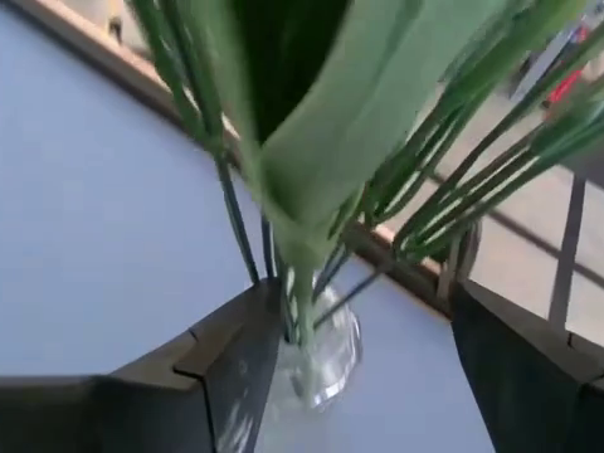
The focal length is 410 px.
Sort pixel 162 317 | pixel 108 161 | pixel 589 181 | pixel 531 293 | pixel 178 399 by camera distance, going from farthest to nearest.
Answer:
pixel 589 181, pixel 531 293, pixel 108 161, pixel 162 317, pixel 178 399

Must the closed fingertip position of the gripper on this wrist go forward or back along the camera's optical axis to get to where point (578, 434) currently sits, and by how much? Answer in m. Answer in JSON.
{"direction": "back", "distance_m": 0.052}

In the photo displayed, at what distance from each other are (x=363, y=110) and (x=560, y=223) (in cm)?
232.3

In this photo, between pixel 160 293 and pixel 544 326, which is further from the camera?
pixel 160 293

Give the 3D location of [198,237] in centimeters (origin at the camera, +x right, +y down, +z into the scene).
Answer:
(-7.6, 0.8, 30.5)

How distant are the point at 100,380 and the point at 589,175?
2951 millimetres

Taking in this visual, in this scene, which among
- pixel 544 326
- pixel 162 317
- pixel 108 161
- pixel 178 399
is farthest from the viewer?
pixel 108 161

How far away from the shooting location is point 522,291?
64.78 inches

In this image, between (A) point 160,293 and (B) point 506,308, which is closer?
(B) point 506,308

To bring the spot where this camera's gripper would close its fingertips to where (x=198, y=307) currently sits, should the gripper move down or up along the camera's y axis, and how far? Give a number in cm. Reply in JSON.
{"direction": "down", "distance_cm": 3.4}

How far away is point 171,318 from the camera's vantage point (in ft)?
0.860

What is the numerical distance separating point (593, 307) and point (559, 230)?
17.02 inches

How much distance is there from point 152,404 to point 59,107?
37.3 cm

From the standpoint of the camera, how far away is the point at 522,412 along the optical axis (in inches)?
2.76

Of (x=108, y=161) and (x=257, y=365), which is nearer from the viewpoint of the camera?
(x=257, y=365)

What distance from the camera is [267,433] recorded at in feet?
0.771

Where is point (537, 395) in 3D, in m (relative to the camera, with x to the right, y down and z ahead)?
(0.040, 0.029, 0.066)

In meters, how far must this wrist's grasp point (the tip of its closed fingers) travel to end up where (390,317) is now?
0.209

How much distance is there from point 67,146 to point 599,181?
286.1 cm

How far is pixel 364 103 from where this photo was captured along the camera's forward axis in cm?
6.6

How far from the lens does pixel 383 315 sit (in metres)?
0.304

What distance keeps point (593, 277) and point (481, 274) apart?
63.1 centimetres

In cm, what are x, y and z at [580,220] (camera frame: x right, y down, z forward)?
(148.2, -3.0, 205.0)

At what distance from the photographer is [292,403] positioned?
0.249 metres

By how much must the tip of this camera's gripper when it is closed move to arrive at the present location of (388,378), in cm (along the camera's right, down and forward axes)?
(4.1, 8.5, 16.7)

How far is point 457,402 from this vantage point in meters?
0.276

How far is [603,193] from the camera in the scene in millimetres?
2281
